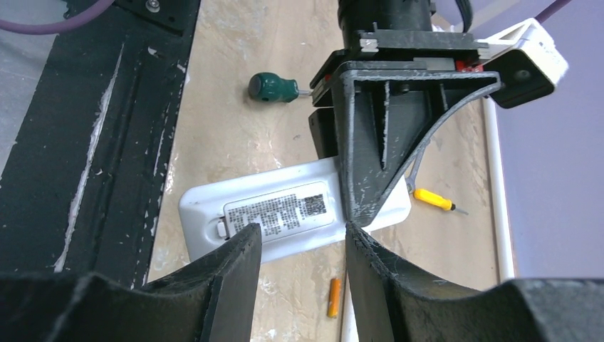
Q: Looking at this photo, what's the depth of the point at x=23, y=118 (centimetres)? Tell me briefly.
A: The point at x=23, y=118 appears at a camera distance of 23.8 centimetres.
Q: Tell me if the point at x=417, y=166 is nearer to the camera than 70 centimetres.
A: yes
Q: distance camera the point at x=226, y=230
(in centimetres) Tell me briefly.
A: The point at x=226, y=230 has a depth from the camera of 15.4 centimetres.
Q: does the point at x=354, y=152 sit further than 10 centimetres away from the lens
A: yes
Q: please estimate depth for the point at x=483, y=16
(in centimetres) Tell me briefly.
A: The camera sees the point at x=483, y=16 at a depth of 59.0 centimetres.
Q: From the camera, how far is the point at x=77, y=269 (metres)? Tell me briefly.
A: Along the camera's viewing axis, the point at x=77, y=269 is 0.235 metres out.
